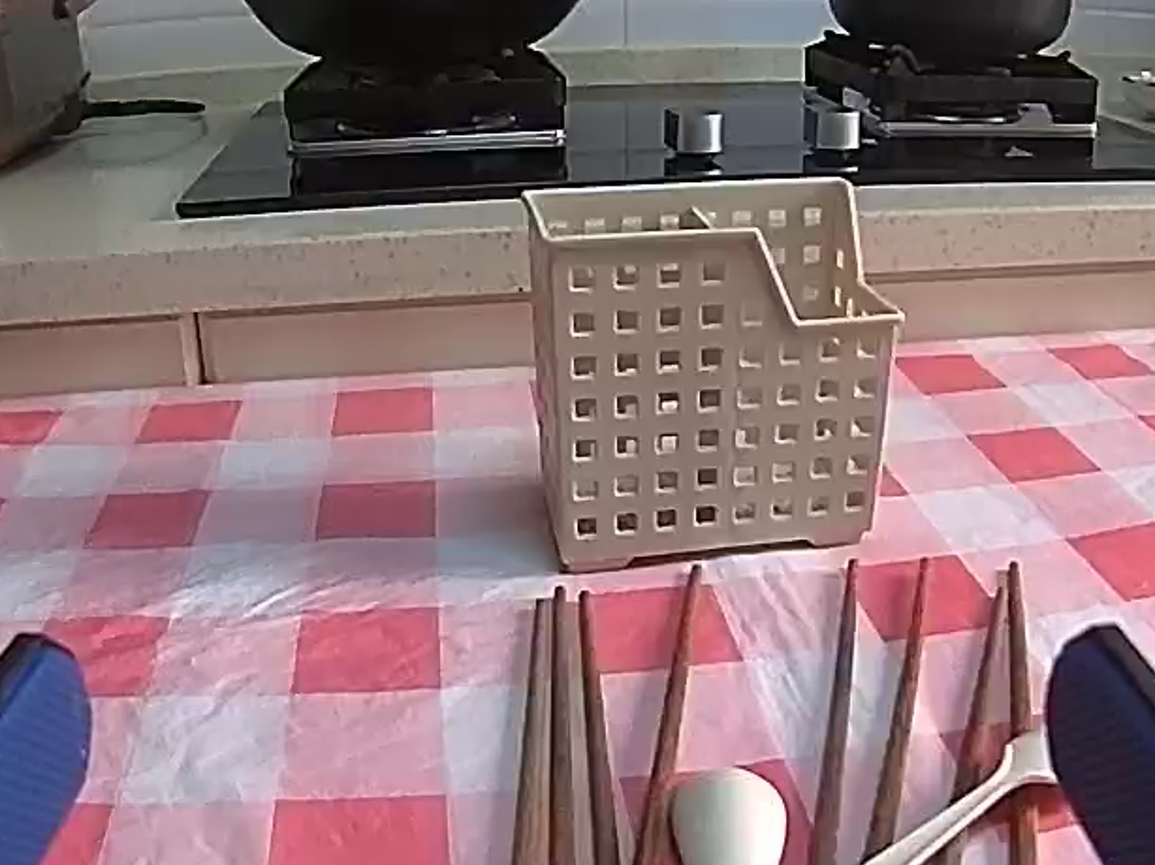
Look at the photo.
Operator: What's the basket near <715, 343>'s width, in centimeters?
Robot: About 14.7 cm
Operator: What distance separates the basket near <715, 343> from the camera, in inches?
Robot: About 18.1 in
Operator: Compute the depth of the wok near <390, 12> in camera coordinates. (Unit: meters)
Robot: About 0.831 m
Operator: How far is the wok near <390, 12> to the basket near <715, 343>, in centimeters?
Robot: About 47.9 cm
